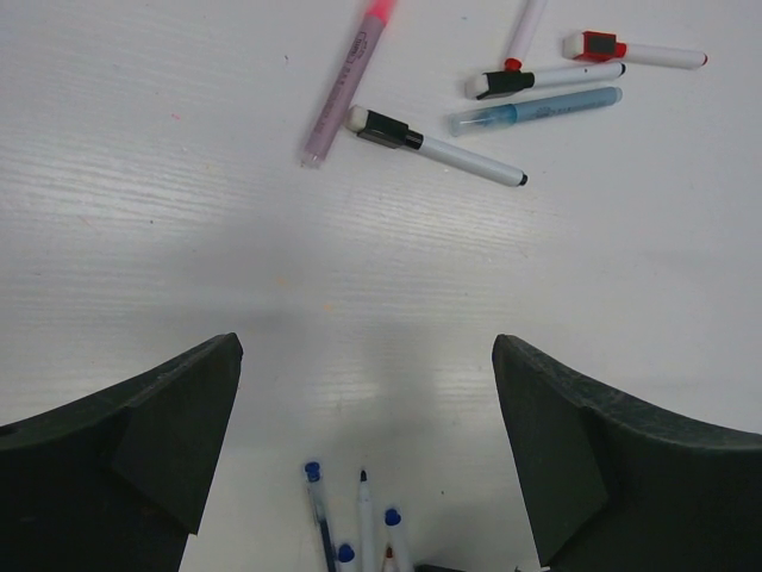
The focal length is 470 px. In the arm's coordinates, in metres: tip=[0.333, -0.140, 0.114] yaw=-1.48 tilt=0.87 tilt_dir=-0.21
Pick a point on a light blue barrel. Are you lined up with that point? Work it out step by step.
Light blue barrel: pixel (536, 111)
Where the gripper would land if lowered vertically: (309, 310)
Gap right in the image ≈ 0.131 m
Gap up in the image ≈ 0.112 m
Image right, in the arm's axes = (cos(yaw), sin(yaw)) = (cos(-1.48), sin(-1.48)) = (0.091, -0.996)
Image up, in the arm's axes = (-sin(yaw), cos(yaw)) = (0.996, 0.091)
Move = gap right × image right + gap up × image up = 0.131 × (0.091, -0.996) + 0.112 × (0.996, 0.091) = (0.123, -0.120) m
Goal = tip + move = (0.333, -0.140) + (0.123, -0.120) = (0.456, -0.260) m
Length of the move = √(0.123² + (-0.120)²) = 0.172 m
Lined up (within 0.02 m)? 0.172 ≥ 0.02, so no
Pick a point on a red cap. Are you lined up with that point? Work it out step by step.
Red cap: pixel (592, 45)
Where the gripper would land if lowered vertically: (309, 310)
Gap right in the image ≈ 0.168 m
Gap up in the image ≈ 0.152 m
Image right, in the arm's axes = (cos(yaw), sin(yaw)) = (cos(-1.48), sin(-1.48)) = (0.091, -0.996)
Image up, in the arm's axes = (-sin(yaw), cos(yaw)) = (0.996, 0.091)
Move = gap right × image right + gap up × image up = 0.168 × (0.091, -0.996) + 0.152 × (0.996, 0.091) = (0.167, -0.153) m
Goal = tip + move = (0.333, -0.140) + (0.167, -0.153) = (0.500, -0.293) m
Length of the move = √(0.167² + (-0.153)²) = 0.226 m
Lined up (within 0.02 m)? 0.226 ≥ 0.02, so no
